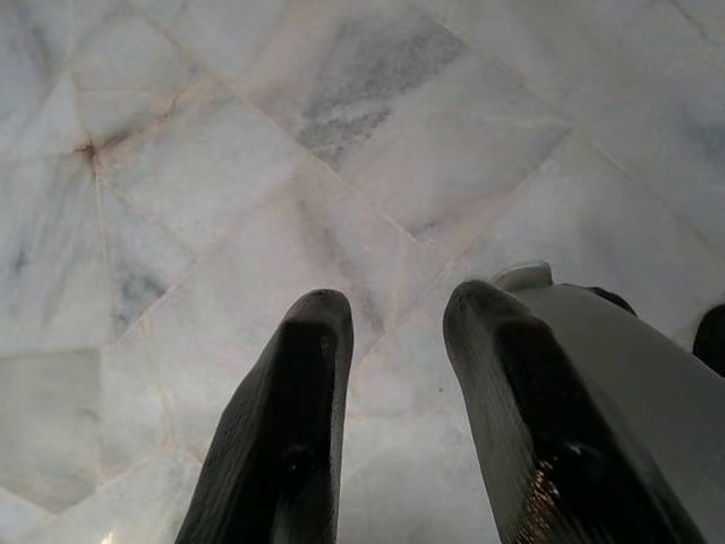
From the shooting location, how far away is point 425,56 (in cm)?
65.0

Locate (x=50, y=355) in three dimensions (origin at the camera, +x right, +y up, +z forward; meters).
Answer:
(-0.528, -0.140, 0.765)

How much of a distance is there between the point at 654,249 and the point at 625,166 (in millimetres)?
115

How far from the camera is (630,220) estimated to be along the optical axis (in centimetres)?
60.0

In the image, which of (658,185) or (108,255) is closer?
(658,185)

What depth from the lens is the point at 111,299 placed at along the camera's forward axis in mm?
744

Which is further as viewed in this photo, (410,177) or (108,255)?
(108,255)

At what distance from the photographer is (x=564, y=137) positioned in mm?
615

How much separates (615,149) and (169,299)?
682mm

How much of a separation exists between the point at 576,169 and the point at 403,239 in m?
0.25

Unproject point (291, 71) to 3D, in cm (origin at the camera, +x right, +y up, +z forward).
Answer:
(-11.2, 29.9, 68.7)

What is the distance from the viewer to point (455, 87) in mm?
642

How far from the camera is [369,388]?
2.153ft

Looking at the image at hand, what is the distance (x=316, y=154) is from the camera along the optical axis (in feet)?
2.23

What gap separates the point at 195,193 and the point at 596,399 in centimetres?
73.3

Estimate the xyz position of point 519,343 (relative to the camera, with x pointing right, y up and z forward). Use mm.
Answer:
(23, -11, 70)

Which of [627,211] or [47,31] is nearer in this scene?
[627,211]

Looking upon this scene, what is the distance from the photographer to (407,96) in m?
0.65

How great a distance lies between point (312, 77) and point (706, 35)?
0.53m

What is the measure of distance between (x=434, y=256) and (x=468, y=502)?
341 mm

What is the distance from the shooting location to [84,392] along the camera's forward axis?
75.2 centimetres
